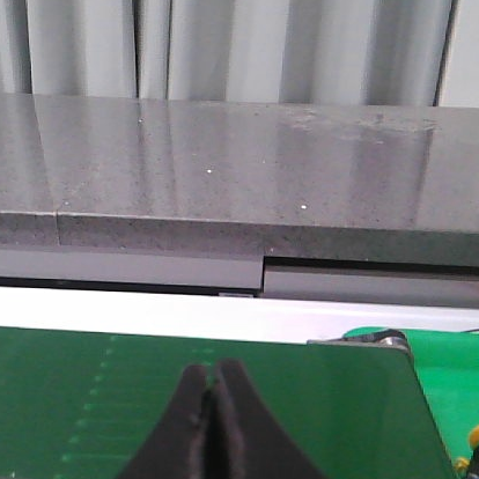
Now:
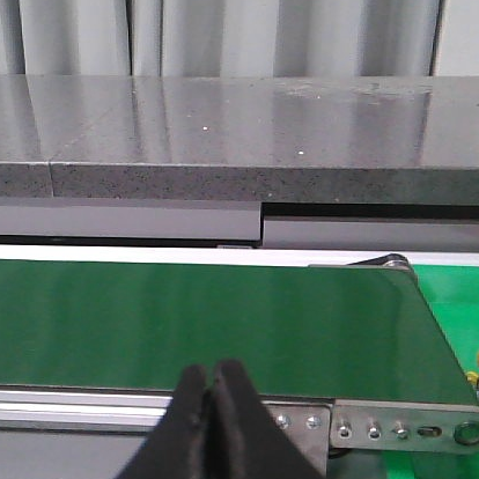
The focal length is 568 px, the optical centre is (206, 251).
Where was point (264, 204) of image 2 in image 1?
[266, 257]
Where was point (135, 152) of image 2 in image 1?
[141, 201]
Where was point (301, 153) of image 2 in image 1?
[303, 207]
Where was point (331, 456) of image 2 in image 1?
out of view
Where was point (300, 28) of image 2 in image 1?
[306, 55]
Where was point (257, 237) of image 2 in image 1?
[258, 286]
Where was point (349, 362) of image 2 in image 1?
[344, 461]
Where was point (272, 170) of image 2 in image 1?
[274, 226]
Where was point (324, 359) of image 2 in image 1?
[320, 457]
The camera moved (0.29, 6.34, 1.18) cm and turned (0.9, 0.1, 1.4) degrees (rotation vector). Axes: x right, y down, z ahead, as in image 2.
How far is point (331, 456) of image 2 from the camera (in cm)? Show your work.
Match in image 1: out of view, so can't triangulate
Estimated depth ≈ 31.7 cm
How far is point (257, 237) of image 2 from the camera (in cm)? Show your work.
Match in image 1: (258, 286)
Lens distortion: small
Without the rotation = (258, 286) rotated by (-0.9, -0.1, -1.4) degrees = (258, 294)
Disparity in y = 294 - 237 = 57 px
Pixels from centre = 294 - 251 = 43 px
Depth = (focal length · move down - pixels from centre · move ahead) / disparity = (568 · 6.34 - 43 · 1.18) / 57 = (3601.12 - 50.74) / 57 = 3550.38 / 57 = 62.3 cm
